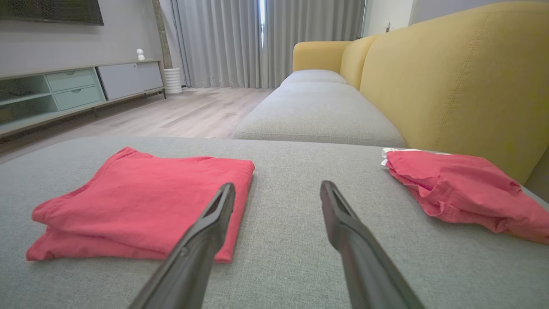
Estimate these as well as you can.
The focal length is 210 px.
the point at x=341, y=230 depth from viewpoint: 8 cm
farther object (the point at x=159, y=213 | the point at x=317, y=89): the point at x=317, y=89
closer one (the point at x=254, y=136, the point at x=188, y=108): the point at x=254, y=136
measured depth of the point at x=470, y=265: 20 cm
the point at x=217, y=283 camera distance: 19 cm
